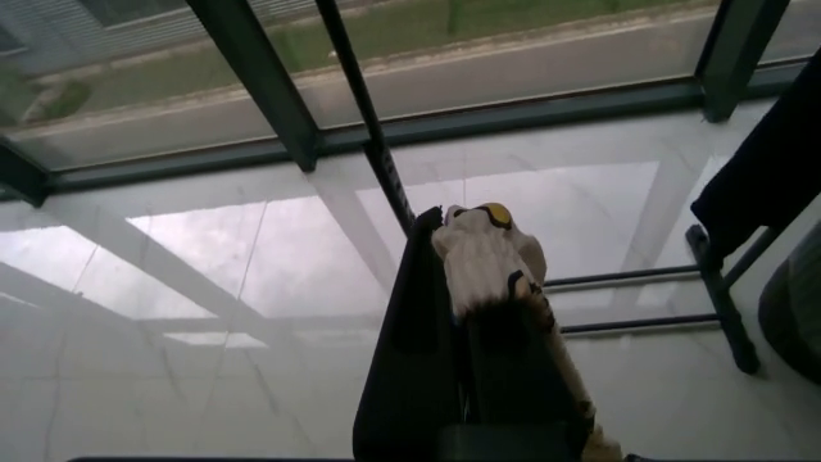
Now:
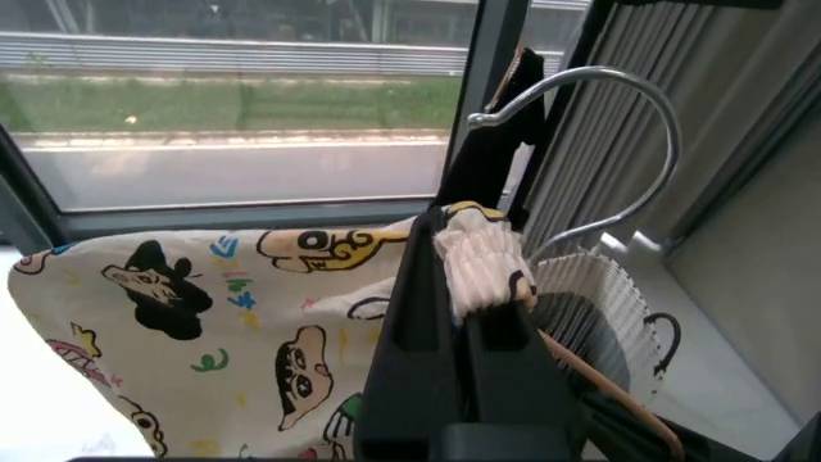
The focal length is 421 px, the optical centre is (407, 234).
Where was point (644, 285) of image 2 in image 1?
out of view
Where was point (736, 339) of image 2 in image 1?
out of view
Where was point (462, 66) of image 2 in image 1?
out of view
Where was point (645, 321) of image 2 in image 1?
out of view
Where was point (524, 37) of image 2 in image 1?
out of view
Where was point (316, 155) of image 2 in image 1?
[503, 63]
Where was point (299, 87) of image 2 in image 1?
out of view
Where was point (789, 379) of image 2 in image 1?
out of view
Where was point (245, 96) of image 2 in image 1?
[432, 9]
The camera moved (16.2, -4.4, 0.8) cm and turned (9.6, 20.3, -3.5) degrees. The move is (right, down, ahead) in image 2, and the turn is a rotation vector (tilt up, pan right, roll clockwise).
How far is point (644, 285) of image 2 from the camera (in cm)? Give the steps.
In image 1: out of view, so can't triangulate
Estimated depth ≈ 171.2 cm
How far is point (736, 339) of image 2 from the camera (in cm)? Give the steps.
In image 1: out of view, so can't triangulate
Estimated depth ≈ 158.4 cm
